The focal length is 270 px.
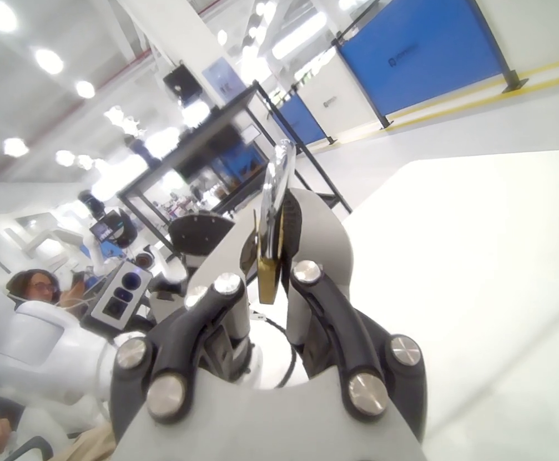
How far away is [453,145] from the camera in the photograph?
1785 millimetres

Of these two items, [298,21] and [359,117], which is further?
[298,21]

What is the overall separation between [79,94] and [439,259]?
5344 millimetres

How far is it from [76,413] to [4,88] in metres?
3.937

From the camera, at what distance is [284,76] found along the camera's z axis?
4979 mm

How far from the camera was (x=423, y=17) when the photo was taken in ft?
5.989

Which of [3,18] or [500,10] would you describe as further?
[3,18]

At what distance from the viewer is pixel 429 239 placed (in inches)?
16.38

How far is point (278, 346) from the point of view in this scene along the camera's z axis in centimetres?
47.2

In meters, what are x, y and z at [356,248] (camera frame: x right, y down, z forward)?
(0.155, 0.034, 0.539)

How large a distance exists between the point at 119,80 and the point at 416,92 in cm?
438.9

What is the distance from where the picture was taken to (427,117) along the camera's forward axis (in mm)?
2439

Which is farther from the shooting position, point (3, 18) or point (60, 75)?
point (60, 75)

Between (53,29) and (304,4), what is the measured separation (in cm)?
390.7

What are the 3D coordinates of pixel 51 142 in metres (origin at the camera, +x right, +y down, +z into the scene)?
(-3.741, -1.429, 4.104)

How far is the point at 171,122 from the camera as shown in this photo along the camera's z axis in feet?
15.240

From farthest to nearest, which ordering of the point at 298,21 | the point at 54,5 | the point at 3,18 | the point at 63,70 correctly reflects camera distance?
the point at 298,21 > the point at 63,70 > the point at 54,5 > the point at 3,18

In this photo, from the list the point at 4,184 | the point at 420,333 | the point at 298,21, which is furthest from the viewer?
the point at 298,21

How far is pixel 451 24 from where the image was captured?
1730 mm

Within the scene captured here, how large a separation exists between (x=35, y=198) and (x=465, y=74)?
5.968m

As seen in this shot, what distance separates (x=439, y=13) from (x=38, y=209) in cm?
575.0

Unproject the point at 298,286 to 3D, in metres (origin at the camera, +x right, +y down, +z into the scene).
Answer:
(0.006, 0.018, 0.088)

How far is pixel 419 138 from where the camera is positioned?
2241 millimetres
